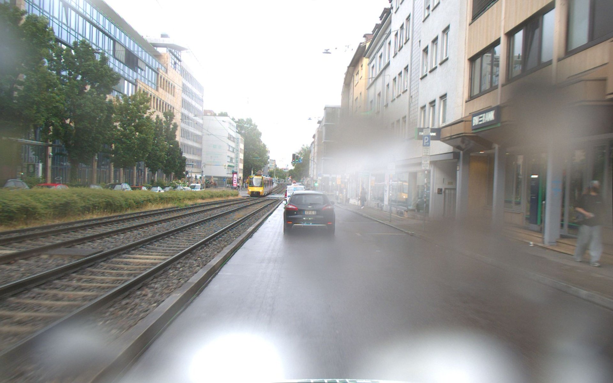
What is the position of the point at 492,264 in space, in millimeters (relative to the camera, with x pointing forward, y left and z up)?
(11120, -3894, -1573)

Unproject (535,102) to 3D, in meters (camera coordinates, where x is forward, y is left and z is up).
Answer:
(12.21, -5.31, 1.93)

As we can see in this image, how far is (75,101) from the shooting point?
39.7 meters

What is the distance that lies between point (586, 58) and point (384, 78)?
28.4 m

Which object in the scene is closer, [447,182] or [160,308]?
[160,308]

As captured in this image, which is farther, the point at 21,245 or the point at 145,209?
the point at 145,209

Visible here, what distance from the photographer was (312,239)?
53.7ft

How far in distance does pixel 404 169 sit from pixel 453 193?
648cm

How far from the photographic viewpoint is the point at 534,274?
9360 mm

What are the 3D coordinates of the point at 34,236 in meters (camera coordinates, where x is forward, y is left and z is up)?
(13.79, 7.41, -1.24)

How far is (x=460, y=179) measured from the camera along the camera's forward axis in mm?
20724

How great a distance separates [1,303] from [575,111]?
35.4 feet

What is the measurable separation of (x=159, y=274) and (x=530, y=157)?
1280cm

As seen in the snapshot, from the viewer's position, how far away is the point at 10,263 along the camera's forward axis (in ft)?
32.2

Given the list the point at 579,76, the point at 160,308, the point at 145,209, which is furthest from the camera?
the point at 145,209

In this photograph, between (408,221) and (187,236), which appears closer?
(187,236)

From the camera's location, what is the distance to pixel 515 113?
1371cm

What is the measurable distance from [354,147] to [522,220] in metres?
41.1

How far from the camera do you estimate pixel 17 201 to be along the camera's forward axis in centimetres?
1552

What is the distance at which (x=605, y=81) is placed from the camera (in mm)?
9979

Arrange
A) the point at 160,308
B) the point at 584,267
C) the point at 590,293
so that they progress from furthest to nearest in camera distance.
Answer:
the point at 584,267, the point at 590,293, the point at 160,308

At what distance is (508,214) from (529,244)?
4.39 metres

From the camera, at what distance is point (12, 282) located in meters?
7.96
